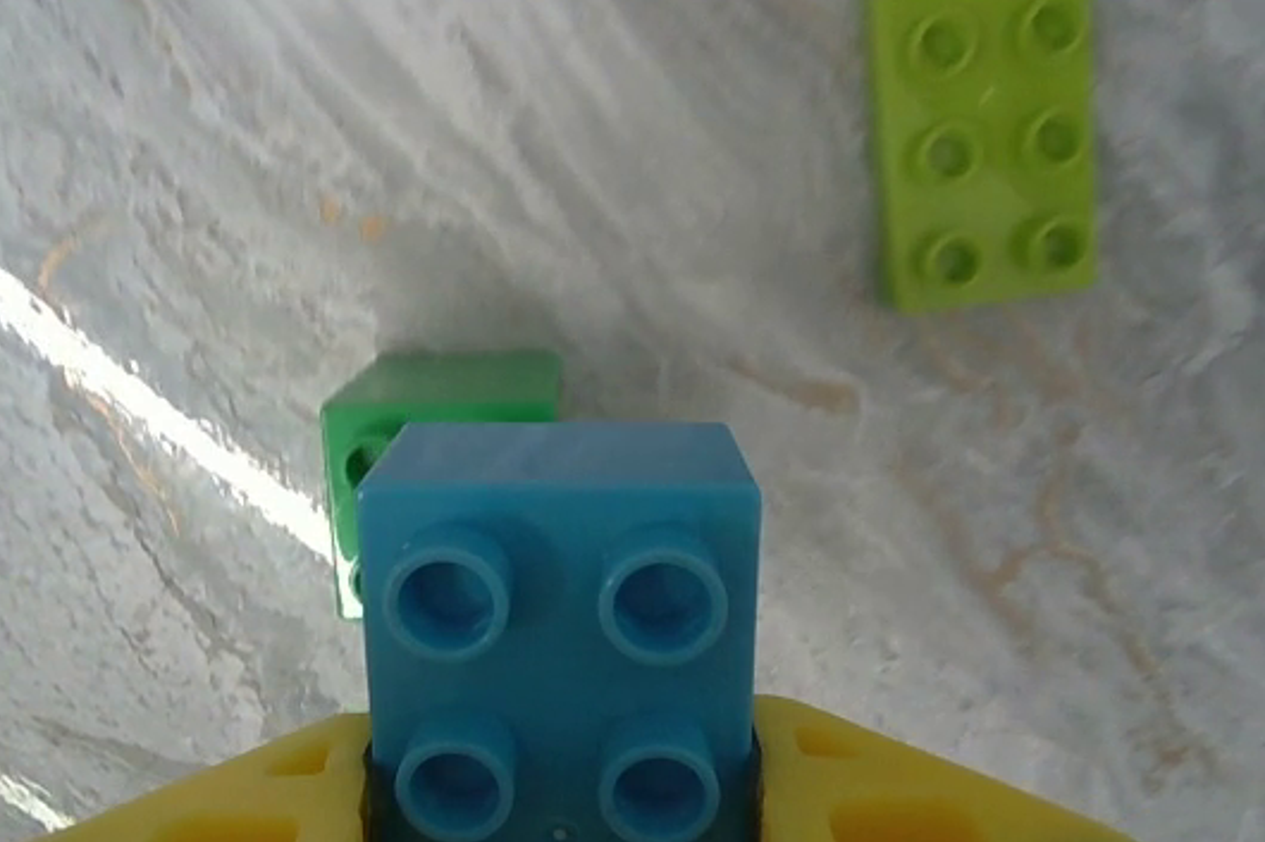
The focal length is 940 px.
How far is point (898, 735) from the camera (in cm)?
17.6
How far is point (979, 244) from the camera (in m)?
0.142
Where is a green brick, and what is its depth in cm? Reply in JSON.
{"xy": [426, 389], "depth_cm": 13.9}
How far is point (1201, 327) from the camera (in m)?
0.158
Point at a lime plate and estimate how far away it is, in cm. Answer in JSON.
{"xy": [979, 82], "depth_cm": 14.0}
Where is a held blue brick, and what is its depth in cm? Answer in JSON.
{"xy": [566, 645], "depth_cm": 7.5}
